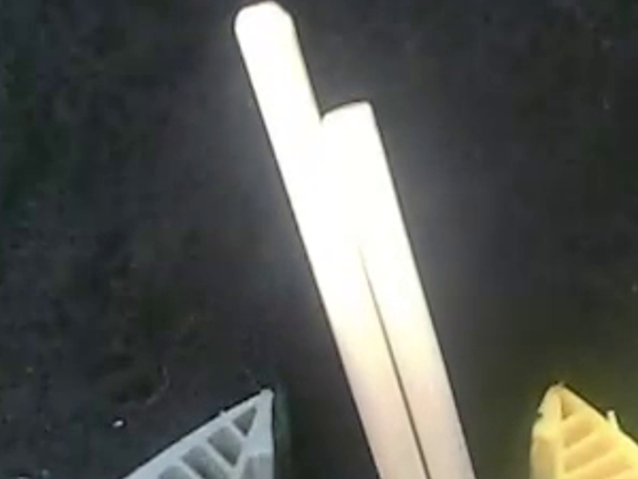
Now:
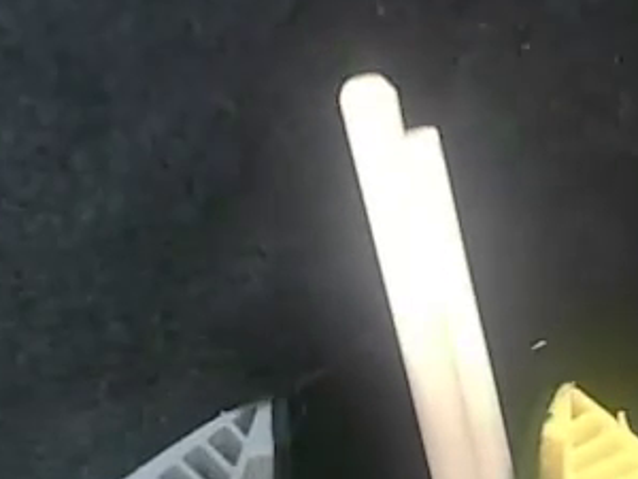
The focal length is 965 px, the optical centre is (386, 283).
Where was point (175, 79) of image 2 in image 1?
out of view
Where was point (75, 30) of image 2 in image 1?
out of view
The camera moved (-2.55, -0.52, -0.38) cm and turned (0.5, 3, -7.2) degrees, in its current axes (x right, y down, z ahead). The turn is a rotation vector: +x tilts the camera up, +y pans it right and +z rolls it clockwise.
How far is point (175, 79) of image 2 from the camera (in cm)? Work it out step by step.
Match in image 1: out of view, so can't triangulate
Estimated depth ≈ 10.4 cm
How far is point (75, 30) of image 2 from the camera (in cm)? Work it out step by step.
Match in image 1: out of view, so can't triangulate
Estimated depth ≈ 10.2 cm
